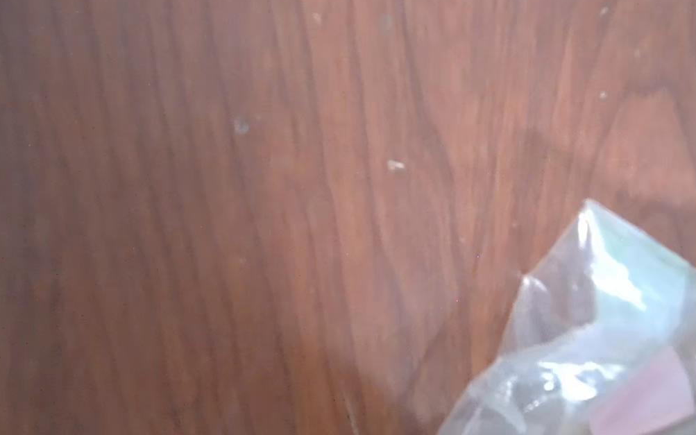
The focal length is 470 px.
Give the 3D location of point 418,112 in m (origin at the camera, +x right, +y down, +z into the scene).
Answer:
(0.013, -0.018, 0.084)

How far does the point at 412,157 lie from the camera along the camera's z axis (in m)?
0.085

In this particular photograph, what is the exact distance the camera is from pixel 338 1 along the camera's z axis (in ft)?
0.264

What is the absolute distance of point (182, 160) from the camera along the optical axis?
80 mm

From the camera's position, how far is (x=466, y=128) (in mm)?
86

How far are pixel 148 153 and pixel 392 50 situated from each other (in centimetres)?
4.2

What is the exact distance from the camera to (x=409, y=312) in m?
0.088

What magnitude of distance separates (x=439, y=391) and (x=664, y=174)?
67mm

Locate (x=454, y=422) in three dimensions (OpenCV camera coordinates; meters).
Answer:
(0.022, 0.040, 0.092)

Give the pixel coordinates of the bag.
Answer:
[614,334]

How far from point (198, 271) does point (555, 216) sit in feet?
0.222

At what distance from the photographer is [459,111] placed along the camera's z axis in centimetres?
8.5

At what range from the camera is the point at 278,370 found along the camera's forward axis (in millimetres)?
86

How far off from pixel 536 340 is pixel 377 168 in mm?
48

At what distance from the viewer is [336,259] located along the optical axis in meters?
0.085
